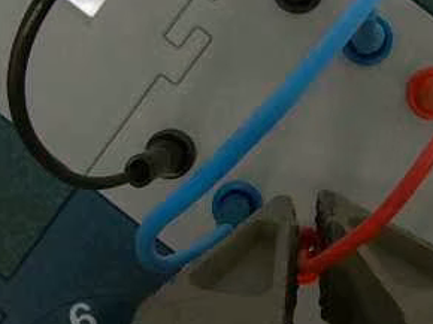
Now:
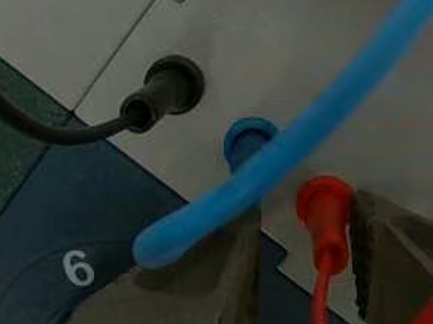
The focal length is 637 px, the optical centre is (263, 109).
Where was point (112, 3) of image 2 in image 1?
[119, 86]
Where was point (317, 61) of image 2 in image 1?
[290, 132]
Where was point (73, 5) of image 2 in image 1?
[87, 87]
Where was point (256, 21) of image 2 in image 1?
[238, 99]
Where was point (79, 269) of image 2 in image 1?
[84, 321]
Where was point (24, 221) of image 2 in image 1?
[36, 277]
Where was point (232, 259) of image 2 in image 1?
on the gripper
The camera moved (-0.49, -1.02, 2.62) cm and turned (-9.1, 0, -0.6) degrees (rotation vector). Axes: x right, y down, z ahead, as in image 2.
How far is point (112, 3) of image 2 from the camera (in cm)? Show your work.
In image 1: (119, 86)
Lens distortion: small
Without the rotation = (119, 86) rotated by (9.1, 0, 0.6) degrees = (117, -18)
Parallax in y = -18 - 3 = -21 px
Pixels from centre = -18 - 109 = -127 px
Depth = (focal length * move down - pixels from centre * move ahead) / parallax = (637 * (-1.02) - (-127) * 2.62) / (-21) = (-649.74 - (-332.74)) / (-21) = -317 / (-21) = 15.1 cm
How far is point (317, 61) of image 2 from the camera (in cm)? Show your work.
In image 1: (290, 132)
Lens distortion: small
Without the rotation = (290, 132) rotated by (9.1, 0, 0.6) degrees = (290, 31)
Parallax in y = 31 - 61 = -30 px
Pixels from centre = 31 - 109 = -78 px
Depth = (focal length * move down - pixels from centre * move ahead) / parallax = (637 * (-1.02) - (-78) * 2.62) / (-30) = (-649.74 - (-204.36)) / (-30) = -445.38 / (-30) = 14.8 cm
